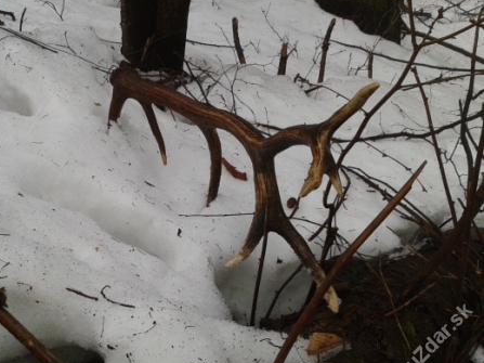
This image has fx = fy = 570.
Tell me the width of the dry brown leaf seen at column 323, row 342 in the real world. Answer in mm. 42 millimeters
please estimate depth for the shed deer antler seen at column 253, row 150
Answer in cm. 143.0 centimeters
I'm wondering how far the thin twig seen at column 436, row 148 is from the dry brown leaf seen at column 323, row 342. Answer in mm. 515 millimeters
